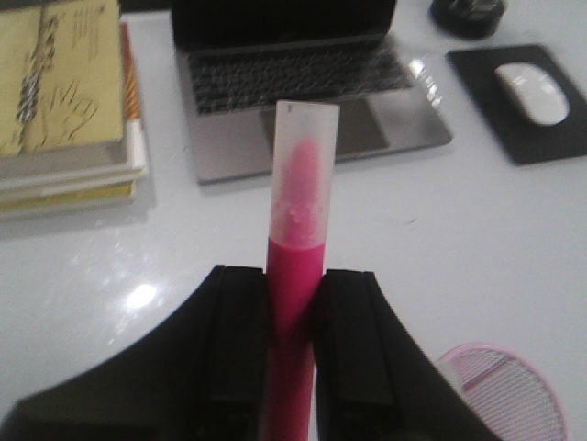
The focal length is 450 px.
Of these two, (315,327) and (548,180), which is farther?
(548,180)

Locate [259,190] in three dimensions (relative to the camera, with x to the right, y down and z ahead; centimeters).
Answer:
(-3.7, -1.0, 47.7)

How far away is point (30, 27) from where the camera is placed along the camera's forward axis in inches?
19.17

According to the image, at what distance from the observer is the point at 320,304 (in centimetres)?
10.5

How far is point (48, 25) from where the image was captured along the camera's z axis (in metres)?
0.489

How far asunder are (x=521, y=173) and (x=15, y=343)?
533 millimetres

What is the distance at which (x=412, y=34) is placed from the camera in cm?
66.6

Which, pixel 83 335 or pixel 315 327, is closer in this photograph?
pixel 315 327

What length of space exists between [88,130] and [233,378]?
385 millimetres

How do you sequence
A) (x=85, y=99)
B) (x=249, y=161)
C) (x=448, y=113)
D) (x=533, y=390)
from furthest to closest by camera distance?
(x=448, y=113) > (x=249, y=161) > (x=85, y=99) > (x=533, y=390)

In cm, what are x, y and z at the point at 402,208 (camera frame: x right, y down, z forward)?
(11.5, 0.9, 47.9)

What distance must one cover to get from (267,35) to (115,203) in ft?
1.014

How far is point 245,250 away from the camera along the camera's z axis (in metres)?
0.432

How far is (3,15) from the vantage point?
1.629ft

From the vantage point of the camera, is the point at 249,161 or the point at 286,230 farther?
the point at 249,161

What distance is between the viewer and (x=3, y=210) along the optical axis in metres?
0.418

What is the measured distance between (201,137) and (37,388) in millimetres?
279

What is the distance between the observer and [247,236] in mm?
441

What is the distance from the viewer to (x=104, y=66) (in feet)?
1.490

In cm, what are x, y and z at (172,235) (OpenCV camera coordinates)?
(-11.7, 3.4, 43.4)

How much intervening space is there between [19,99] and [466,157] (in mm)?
475

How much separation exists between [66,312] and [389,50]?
50.4cm

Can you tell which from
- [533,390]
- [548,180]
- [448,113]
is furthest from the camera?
[448,113]
